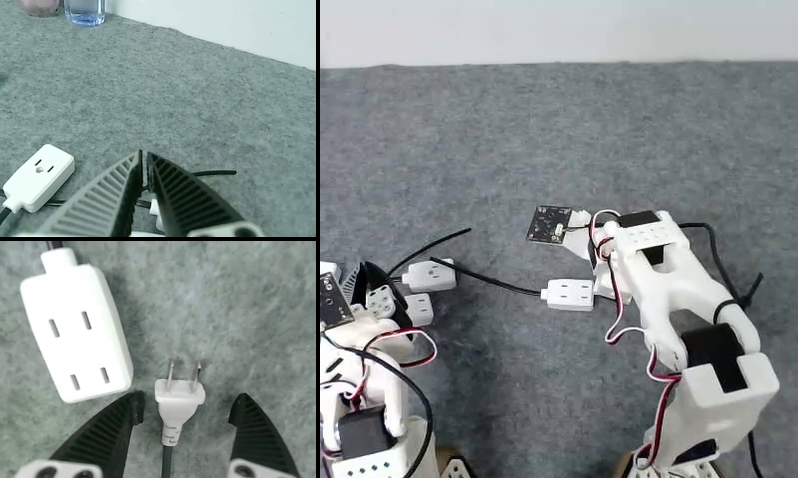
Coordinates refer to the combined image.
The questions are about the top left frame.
> So is the white single-outlet socket @ (39, 176) further from the camera than 400 mm, would you say?
no
> Along the viewing direction, how far away is the spot at pixel (102, 86)? Roughly is fine. Tell me briefly.
Looks like 330 mm.
> Give the depth of the spot at pixel (178, 113) relative to the camera. Roughly is fine. Tell me briefly.
Roughly 314 mm.
> When you look at this photo, can you tell me which of the two, the spot at pixel (42, 75) or the spot at pixel (245, 199), is positioned farther away from the camera that took it? Tell me briefly.
The spot at pixel (42, 75).
> How far are the white single-outlet socket @ (39, 176) and the spot at pixel (194, 85) from each other? Roughly is fine. Tell me briefly.
Best guess: 224 mm.
> does the spot at pixel (194, 85) sit closer to the lens than the spot at pixel (10, 142) does
no
> How far does the spot at pixel (60, 88) lie from the point of view of this shot? Roughly is fine. Tell me briefly.
Estimated at 320 mm.
